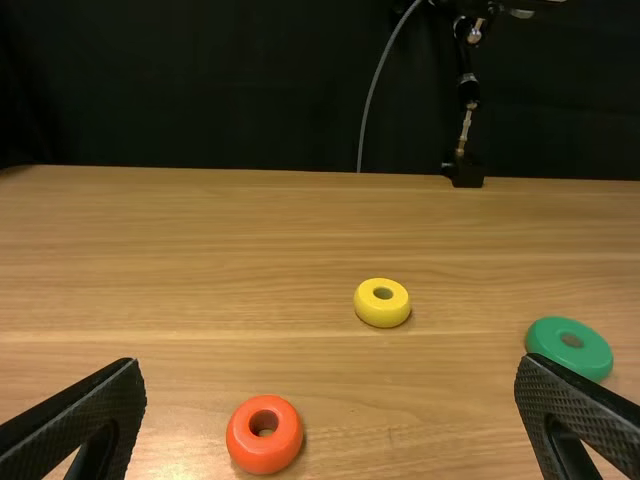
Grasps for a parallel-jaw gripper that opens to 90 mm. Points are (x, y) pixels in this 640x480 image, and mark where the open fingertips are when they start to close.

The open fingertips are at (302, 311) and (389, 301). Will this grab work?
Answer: No

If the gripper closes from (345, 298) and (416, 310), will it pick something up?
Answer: Yes

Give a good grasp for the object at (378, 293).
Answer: [[340, 301], [421, 317]]

